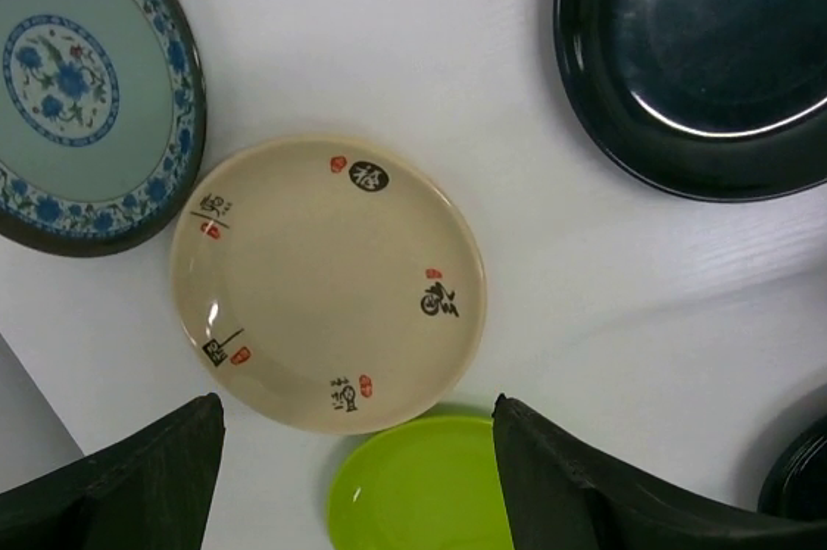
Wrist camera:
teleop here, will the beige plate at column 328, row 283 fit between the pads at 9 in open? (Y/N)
Y.

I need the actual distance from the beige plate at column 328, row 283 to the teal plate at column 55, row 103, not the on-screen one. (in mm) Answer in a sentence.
The direct distance between the beige plate at column 328, row 283 and the teal plate at column 55, row 103 works out to 149 mm.

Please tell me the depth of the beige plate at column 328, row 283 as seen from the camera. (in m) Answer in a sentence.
In this image, the depth of the beige plate at column 328, row 283 is roughly 0.28 m.

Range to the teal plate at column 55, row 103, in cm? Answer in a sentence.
The teal plate at column 55, row 103 appears at a camera distance of 26 cm.

